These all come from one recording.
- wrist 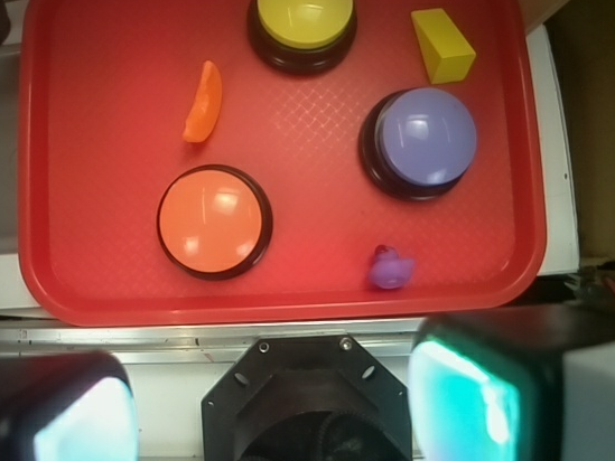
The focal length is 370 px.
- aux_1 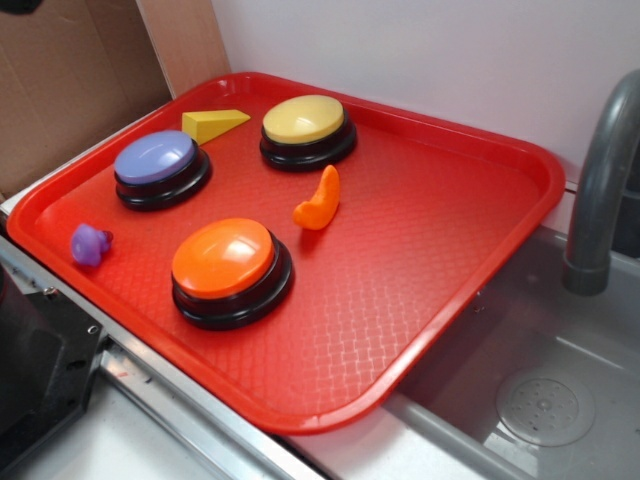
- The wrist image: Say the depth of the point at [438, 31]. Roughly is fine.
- approximately 0.30 m
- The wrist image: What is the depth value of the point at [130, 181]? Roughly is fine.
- approximately 0.28 m
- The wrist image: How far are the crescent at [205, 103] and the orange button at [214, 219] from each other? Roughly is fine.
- approximately 0.09 m
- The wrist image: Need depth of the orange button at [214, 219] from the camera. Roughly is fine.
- approximately 0.26 m
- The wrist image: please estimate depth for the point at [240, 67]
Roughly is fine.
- approximately 0.30 m
